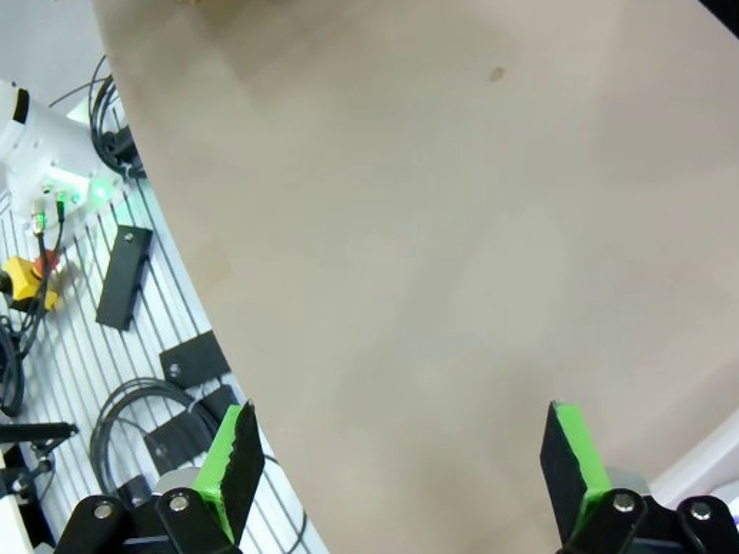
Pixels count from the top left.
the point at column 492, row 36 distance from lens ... 18 inches
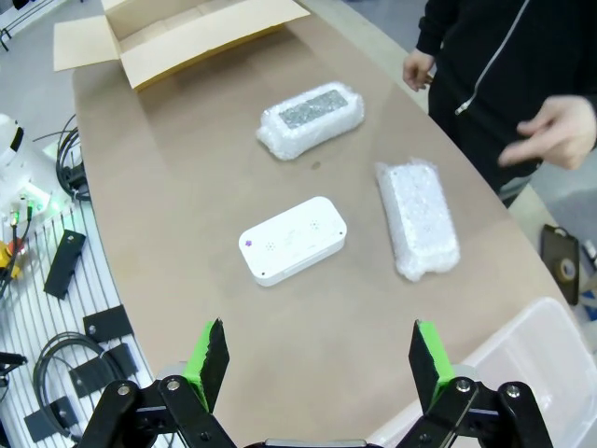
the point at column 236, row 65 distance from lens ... 24 inches
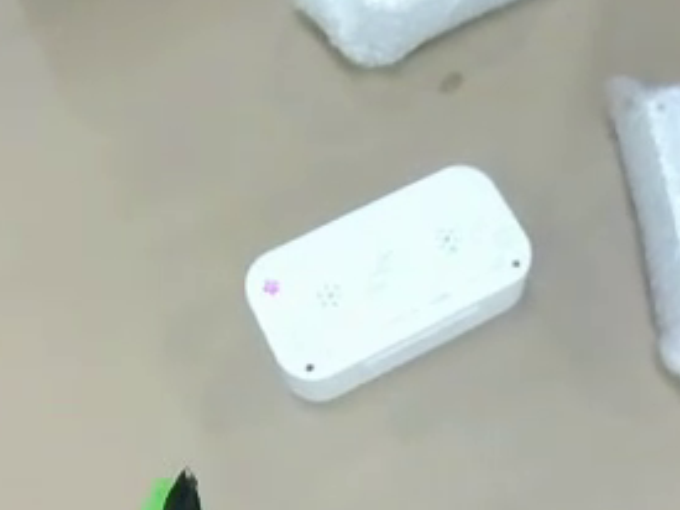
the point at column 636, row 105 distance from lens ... 18 inches
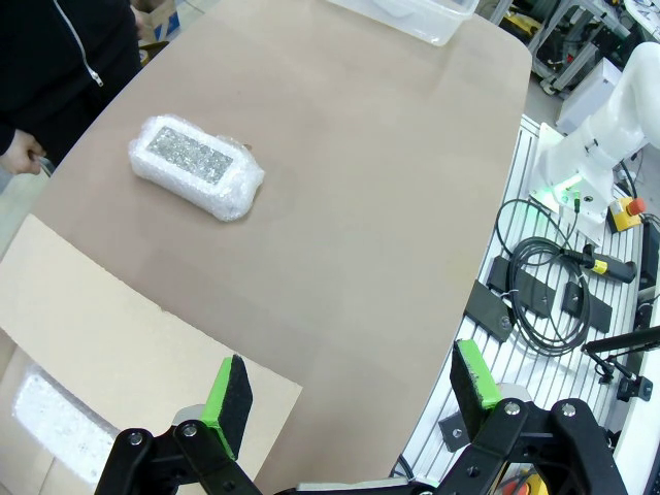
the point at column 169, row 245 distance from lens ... 17 inches
